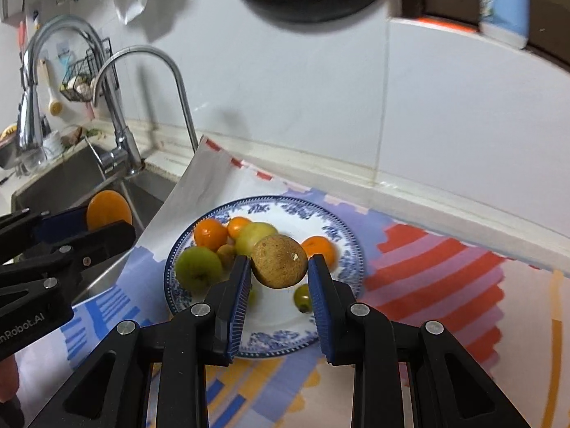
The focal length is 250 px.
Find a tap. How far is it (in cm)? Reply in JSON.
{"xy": [126, 153], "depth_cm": 47.9}
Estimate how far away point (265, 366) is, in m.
0.185
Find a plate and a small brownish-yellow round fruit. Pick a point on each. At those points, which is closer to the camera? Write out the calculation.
Plate: pixel (276, 329), depth ~ 20.8 cm
Small brownish-yellow round fruit: pixel (279, 259), depth ~ 11.4 cm
Compare the depths: 11.4 < 20.8
Closer: small brownish-yellow round fruit
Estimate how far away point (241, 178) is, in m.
0.377
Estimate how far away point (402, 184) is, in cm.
29.4
